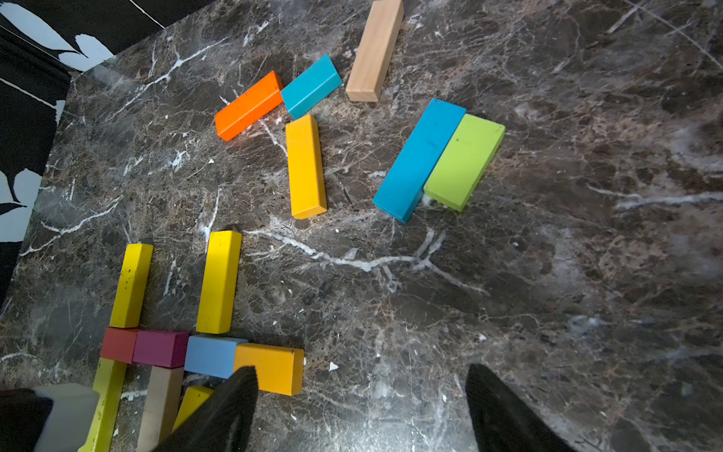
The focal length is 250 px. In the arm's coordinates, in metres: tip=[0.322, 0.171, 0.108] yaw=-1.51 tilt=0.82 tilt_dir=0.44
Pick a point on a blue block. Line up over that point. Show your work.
Blue block: pixel (397, 196)
Where the gripper would land: (409, 346)
Gap right in the picture ≈ -0.001 m
Gap up in the picture ≈ 0.101 m
Picture right, in the arm's axes = (cos(yaw), sin(yaw)) = (cos(-1.51), sin(-1.51)) = (0.061, -0.998)
Picture up, in the arm's axes = (-sin(yaw), cos(yaw)) = (0.998, 0.061)
Move = gap right × picture right + gap up × picture up = -0.001 × (0.061, -0.998) + 0.101 × (0.998, 0.061) = (0.101, 0.007) m
Goal = tip + move = (0.322, 0.171) + (0.101, 0.007) = (0.423, 0.178) m
Distance to move = √(0.101² + 0.007²) = 0.101 m
Lined up before moving (within 0.02 m)? 0.101 ≥ 0.02, so no
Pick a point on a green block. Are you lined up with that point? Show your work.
Green block: pixel (453, 181)
Where the gripper would land: (409, 346)
Gap right in the picture ≈ 0.040 m
Gap up in the picture ≈ 0.106 m
Picture right, in the arm's axes = (cos(yaw), sin(yaw)) = (cos(-1.51), sin(-1.51)) = (0.061, -0.998)
Picture up, in the arm's axes = (-sin(yaw), cos(yaw)) = (0.998, 0.061)
Move = gap right × picture right + gap up × picture up = 0.040 × (0.061, -0.998) + 0.106 × (0.998, 0.061) = (0.108, -0.033) m
Goal = tip + move = (0.322, 0.171) + (0.108, -0.033) = (0.430, 0.138) m
Distance to move = √(0.108² + (-0.033)²) = 0.113 m
Lined up (within 0.02 m)? 0.113 ≥ 0.02, so no
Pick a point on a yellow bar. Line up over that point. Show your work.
Yellow bar: pixel (224, 242)
Where the gripper would land: (409, 346)
Gap right in the picture ≈ -0.174 m
Gap up in the picture ≈ 0.083 m
Picture right, in the arm's axes = (cos(yaw), sin(yaw)) = (cos(-1.51), sin(-1.51)) = (0.061, -0.998)
Picture up, in the arm's axes = (-sin(yaw), cos(yaw)) = (0.998, 0.061)
Move = gap right × picture right + gap up × picture up = -0.174 × (0.061, -0.998) + 0.083 × (0.998, 0.061) = (0.072, 0.179) m
Goal = tip + move = (0.322, 0.171) + (0.072, 0.179) = (0.394, 0.350) m
Distance to move = √(0.072² + 0.179²) = 0.193 m
Lined up before moving (within 0.02 m)? 0.193 ≥ 0.02, so no
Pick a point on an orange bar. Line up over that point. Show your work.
Orange bar: pixel (262, 98)
Where the gripper would land: (409, 346)
Gap right in the picture ≈ -0.144 m
Gap up in the picture ≈ 0.229 m
Picture right, in the arm's axes = (cos(yaw), sin(yaw)) = (cos(-1.51), sin(-1.51)) = (0.061, -0.998)
Picture up, in the arm's axes = (-sin(yaw), cos(yaw)) = (0.998, 0.061)
Move = gap right × picture right + gap up × picture up = -0.144 × (0.061, -0.998) + 0.229 × (0.998, 0.061) = (0.220, 0.158) m
Goal = tip + move = (0.322, 0.171) + (0.220, 0.158) = (0.542, 0.329) m
Distance to move = √(0.220² + 0.158²) = 0.271 m
Lined up before moving (within 0.02 m)? 0.271 ≥ 0.02, so no
